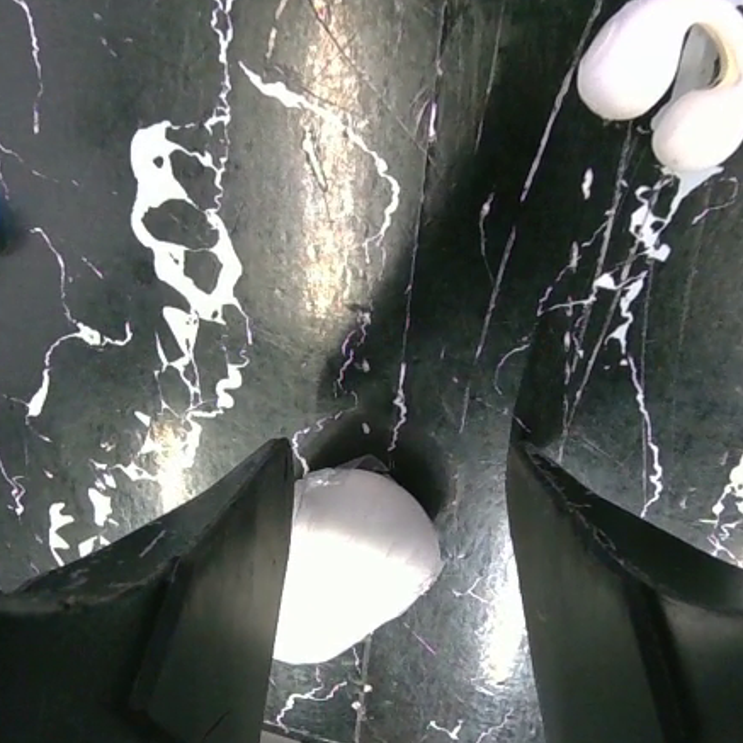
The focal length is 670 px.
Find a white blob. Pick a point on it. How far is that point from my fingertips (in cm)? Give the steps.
Where the fingertips would meet: at (394, 452), depth ≈ 14.9 cm
White blob: at (364, 561), depth ≈ 14.6 cm
Forward = object depth - fingertip depth = 14.6 - 14.9 = -0.3 cm
Right of the fingertips ≈ -0.7 cm
Down from the fingertips ≈ 2.4 cm
Total distance = sqrt(forward^2 + right^2 + down^2) = sqrt((-0.3)^2 + (-0.7)^2 + 2.4^2) = 2.5 cm
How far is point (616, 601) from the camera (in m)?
0.071
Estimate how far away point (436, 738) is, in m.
0.215
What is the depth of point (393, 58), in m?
0.117
